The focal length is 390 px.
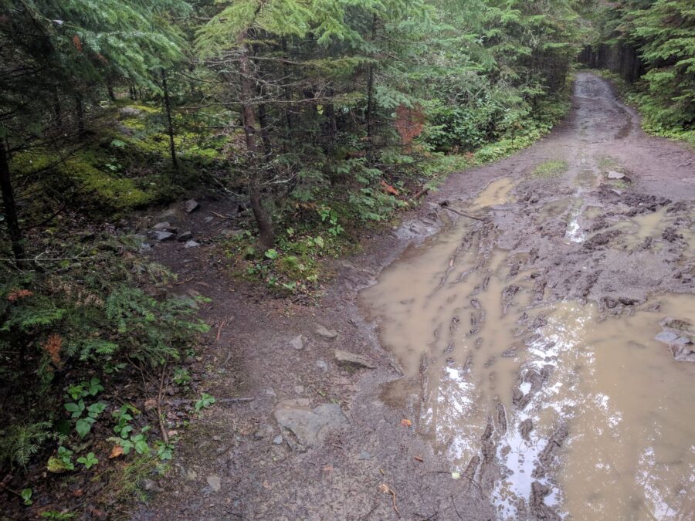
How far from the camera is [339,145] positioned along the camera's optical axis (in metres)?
9.60

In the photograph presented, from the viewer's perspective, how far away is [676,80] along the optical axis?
1741 centimetres

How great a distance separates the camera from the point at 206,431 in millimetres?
4594

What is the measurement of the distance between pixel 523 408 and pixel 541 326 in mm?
2014

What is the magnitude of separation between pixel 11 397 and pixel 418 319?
19.4ft

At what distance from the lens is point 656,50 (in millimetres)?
17297

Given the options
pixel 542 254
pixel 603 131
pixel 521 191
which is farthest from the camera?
pixel 603 131

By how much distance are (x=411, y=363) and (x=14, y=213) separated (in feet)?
18.0

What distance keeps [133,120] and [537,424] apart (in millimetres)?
13557

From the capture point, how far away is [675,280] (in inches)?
292

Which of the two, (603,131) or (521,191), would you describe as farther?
(603,131)

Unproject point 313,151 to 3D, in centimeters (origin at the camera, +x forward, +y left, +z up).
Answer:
(884, 78, 246)

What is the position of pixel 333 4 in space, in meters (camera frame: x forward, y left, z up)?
(6.59, 0.23, 4.32)

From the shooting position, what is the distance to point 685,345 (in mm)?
5824

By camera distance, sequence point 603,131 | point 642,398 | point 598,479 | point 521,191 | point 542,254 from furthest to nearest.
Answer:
point 603,131 > point 521,191 > point 542,254 > point 642,398 > point 598,479

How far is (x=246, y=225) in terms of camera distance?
29.3 feet

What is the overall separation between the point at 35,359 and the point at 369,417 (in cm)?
391

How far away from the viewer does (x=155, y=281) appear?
14.6 feet

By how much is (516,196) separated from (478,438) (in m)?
9.94

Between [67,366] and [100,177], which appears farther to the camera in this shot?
[100,177]

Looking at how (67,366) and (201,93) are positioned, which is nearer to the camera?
(67,366)

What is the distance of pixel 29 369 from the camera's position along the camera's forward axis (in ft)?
12.7

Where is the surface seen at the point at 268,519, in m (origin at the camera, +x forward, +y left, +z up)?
(3.87, 0.78, -2.56)
